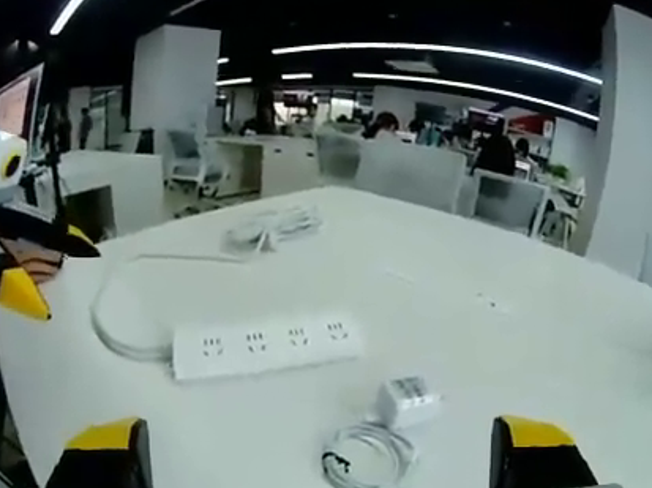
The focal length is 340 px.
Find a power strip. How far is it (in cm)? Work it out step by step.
Location: (267, 345)
Edges: (263, 320), (268, 371)
Size in pixels = sqrt((268 - 263)^2 + (371 - 320)^2) = 51 px
Real size: about 5.4 cm
Distance from the camera = focal length * real size / size in pixels = 340 * 5.4 / 51 = 36.0 cm
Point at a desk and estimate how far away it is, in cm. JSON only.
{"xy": [558, 362], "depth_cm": 35.9}
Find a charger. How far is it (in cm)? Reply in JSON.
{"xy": [409, 400], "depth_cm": 26.0}
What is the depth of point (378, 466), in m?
0.235
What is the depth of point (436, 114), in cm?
422.9
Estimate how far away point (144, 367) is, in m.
0.312
